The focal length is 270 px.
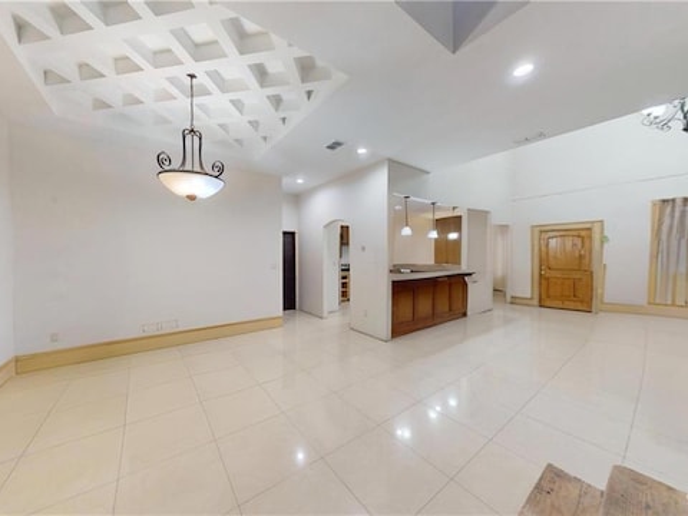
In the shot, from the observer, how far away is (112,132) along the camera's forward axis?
297 cm

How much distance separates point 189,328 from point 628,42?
5.35 meters

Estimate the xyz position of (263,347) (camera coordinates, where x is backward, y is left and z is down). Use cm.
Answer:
(-394, 126, 133)

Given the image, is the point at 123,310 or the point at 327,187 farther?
the point at 327,187

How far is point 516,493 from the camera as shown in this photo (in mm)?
1751

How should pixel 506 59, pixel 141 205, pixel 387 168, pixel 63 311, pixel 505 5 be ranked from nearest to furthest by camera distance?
pixel 505 5
pixel 506 59
pixel 63 311
pixel 141 205
pixel 387 168

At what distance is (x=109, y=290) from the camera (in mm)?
3271

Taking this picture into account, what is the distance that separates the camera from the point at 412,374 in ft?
10.6

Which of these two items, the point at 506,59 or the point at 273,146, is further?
the point at 273,146

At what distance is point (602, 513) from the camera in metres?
0.84

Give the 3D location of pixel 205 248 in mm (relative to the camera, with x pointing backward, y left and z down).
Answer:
(-4123, 2270, -148)

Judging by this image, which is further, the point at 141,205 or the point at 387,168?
the point at 387,168

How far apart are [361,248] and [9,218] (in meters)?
4.62

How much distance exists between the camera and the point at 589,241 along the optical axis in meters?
7.05

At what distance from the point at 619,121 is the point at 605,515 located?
8.84 metres

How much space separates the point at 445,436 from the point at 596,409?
153 cm

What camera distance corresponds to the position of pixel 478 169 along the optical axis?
22.2 feet

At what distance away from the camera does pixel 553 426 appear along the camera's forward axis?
2.46 m

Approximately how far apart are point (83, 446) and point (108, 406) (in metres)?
0.56

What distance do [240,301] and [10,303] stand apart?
2.73 m

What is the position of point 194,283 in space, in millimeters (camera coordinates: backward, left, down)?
(-4017, 2404, 395)

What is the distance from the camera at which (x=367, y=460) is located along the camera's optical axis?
1.90m

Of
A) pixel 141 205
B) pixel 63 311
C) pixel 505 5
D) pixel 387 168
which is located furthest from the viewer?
pixel 387 168
